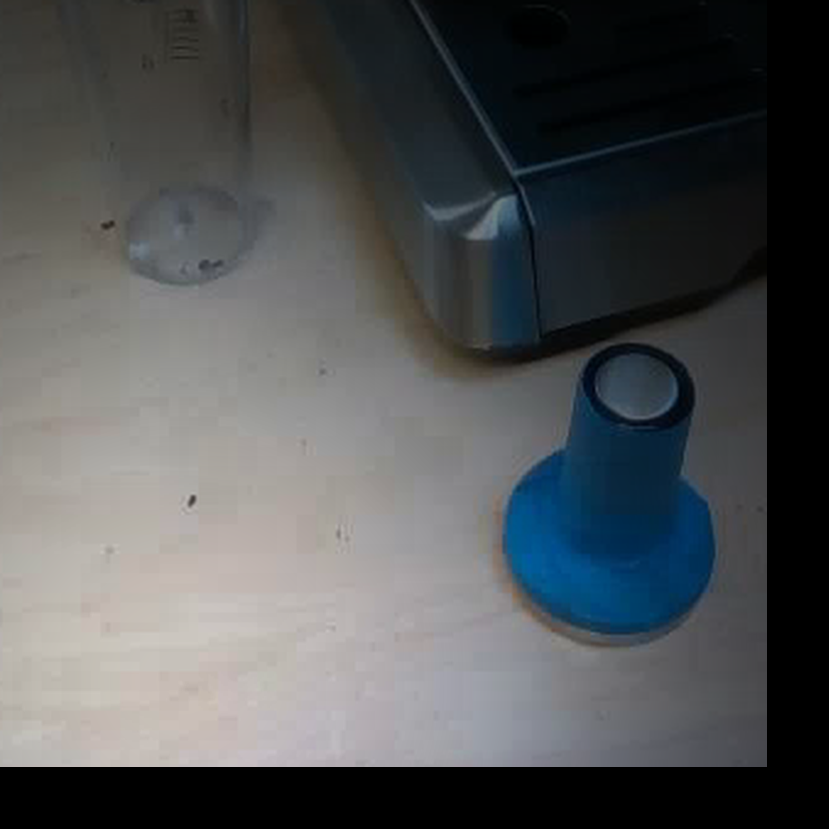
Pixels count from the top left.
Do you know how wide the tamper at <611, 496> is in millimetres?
Close to 45 mm.
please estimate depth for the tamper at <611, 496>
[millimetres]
Depth: 338 mm.
